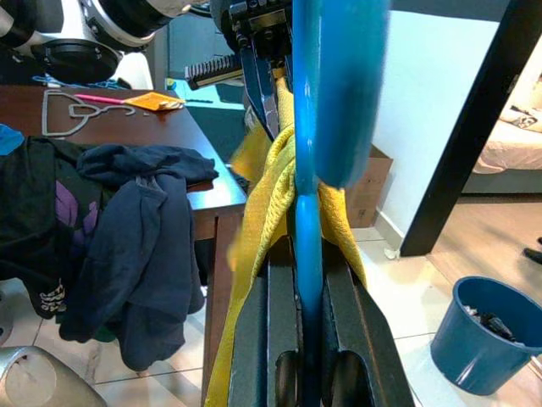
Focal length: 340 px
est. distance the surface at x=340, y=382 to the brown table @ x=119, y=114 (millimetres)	913
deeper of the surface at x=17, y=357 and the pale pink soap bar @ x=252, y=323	not found
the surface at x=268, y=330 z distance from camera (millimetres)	66
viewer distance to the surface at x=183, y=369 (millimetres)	1024
